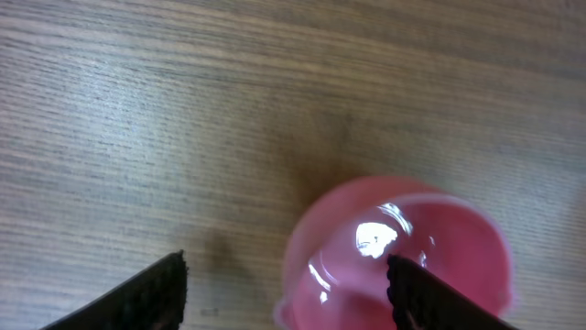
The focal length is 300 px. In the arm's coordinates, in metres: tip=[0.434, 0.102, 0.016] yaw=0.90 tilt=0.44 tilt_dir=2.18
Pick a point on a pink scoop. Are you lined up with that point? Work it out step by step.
Pink scoop: pixel (383, 215)
Spot straight below the gripper: (282, 244)
Gap right in the image ≈ 0.037 m
Gap up in the image ≈ 0.014 m
Image right, in the arm's axes = (cos(yaw), sin(yaw)) = (cos(0.90), sin(0.90)) = (0.622, 0.783)
Image up, in the arm's axes = (-sin(yaw), cos(yaw)) = (-0.783, 0.622)
Move = gap right * image right + gap up * image up = 0.037 * (0.622, 0.783) + 0.014 * (-0.783, 0.622) = (0.012, 0.038) m
Target = tip + move = (0.434, 0.102) + (0.012, 0.038) = (0.446, 0.140) m
Distance to move = sqrt(0.012^2 + 0.038^2) = 0.040 m
Lined up (within 0.02 m)? 0.040 >= 0.02, so no
